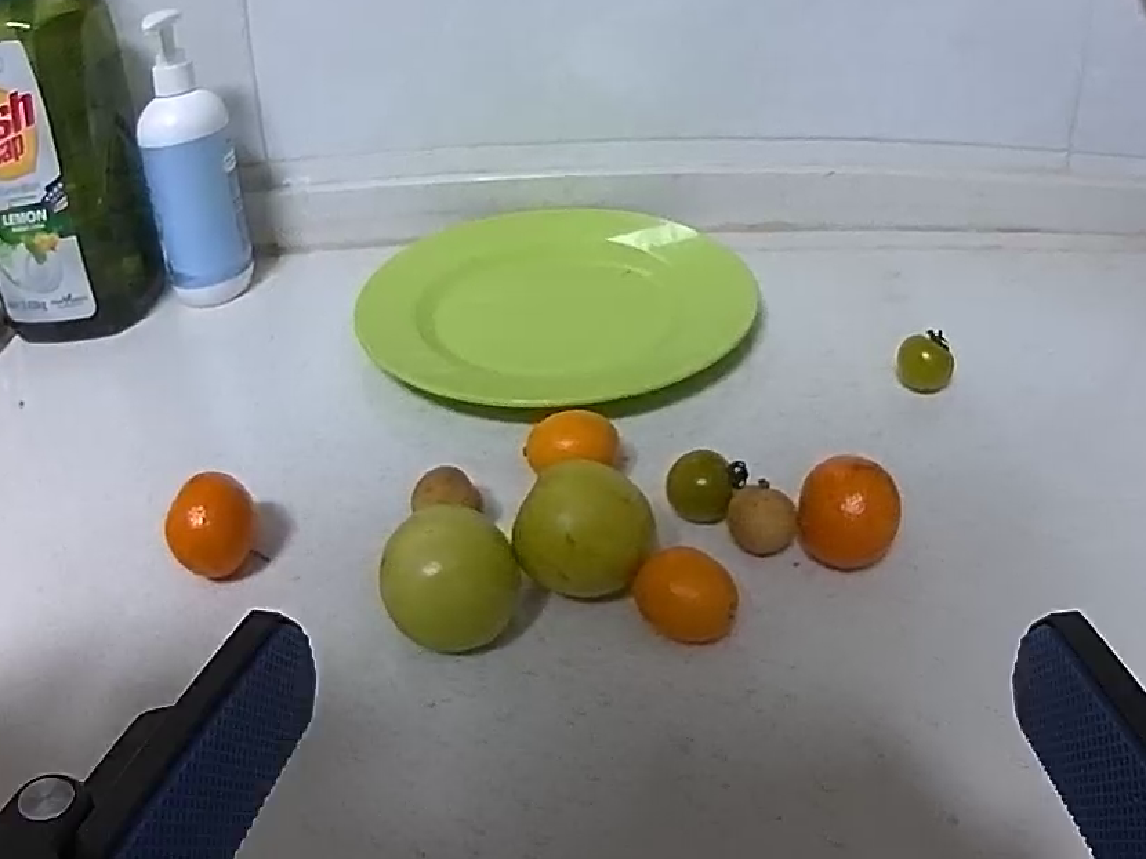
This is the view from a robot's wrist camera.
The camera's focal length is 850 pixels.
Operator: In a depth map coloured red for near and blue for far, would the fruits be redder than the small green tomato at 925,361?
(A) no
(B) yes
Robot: (B) yes
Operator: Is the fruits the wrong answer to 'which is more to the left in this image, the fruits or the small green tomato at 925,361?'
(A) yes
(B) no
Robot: (B) no
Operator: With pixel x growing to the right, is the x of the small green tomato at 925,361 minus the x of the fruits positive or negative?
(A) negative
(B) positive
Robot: (B) positive
